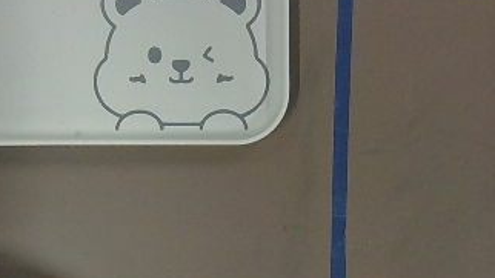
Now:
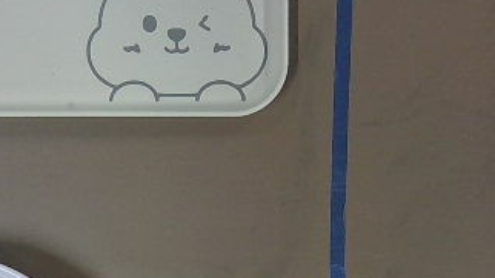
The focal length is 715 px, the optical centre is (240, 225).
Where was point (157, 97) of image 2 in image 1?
[162, 126]
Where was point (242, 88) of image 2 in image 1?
[244, 117]
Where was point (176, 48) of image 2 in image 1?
[180, 78]
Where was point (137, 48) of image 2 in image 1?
[143, 78]
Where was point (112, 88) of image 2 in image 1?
[119, 117]
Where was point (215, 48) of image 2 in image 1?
[219, 78]
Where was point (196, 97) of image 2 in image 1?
[199, 126]
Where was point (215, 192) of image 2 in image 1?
[219, 219]
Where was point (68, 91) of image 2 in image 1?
[75, 120]
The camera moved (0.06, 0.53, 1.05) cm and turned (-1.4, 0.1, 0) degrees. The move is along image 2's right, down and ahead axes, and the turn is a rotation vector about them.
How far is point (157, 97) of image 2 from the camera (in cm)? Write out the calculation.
Same point in image 1: (162, 126)
Lens distortion: small
With the camera's turn undone = (162, 126) rotated by (1.4, -0.1, 0) degrees = (160, 108)
Shift in y = 108 - 97 = 11 px
Pixels from centre = 108 - 225 = -117 px
Depth = (focal length · move down - pixels from centre · move ahead) / shift = (715 · 0.53 - (-117) · 1.05) / 11 = (378.95 - (-122.85)) / 11 = 501.8 / 11 = 45.6 cm
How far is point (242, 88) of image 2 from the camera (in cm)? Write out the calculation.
Same point in image 1: (244, 117)
Lens distortion: small
With the camera's turn undone = (244, 117) rotated by (1.4, -0.1, 0) degrees = (243, 99)
Shift in y = 99 - 88 = 11 px
Pixels from centre = 99 - 225 = -126 px
Depth = (focal length · move down - pixels from centre · move ahead) / shift = (715 · 0.53 - (-126) · 1.05) / 11 = (378.95 - (-132.3)) / 11 = 511.25 / 11 = 46.5 cm
